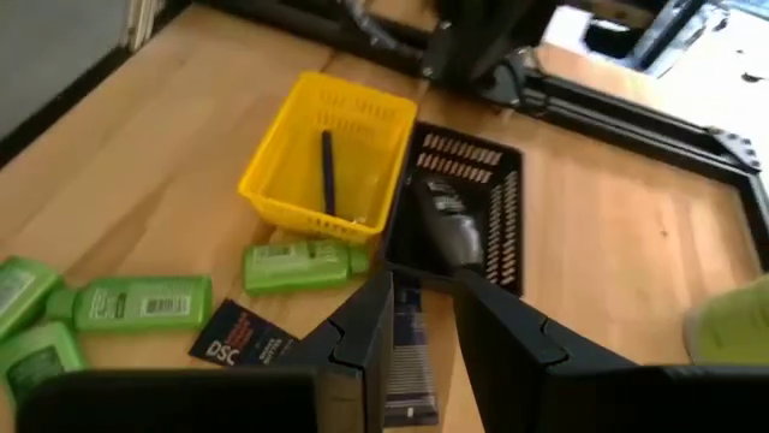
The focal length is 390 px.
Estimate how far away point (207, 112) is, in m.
0.391
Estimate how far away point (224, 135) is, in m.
0.380
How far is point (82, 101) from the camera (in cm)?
37.1
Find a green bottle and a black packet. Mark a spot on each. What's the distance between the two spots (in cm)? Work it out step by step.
Green bottle: at (145, 302), depth ≈ 26.3 cm
Black packet: at (242, 340), depth ≈ 27.2 cm
Gap across the image ≈ 6.9 cm
Depth gap = 27.2 − 26.3 = 0.9 cm
Total distance = √(gap across the image² + depth gap²) = √(6.9² + 0.9²) = 7.0 cm
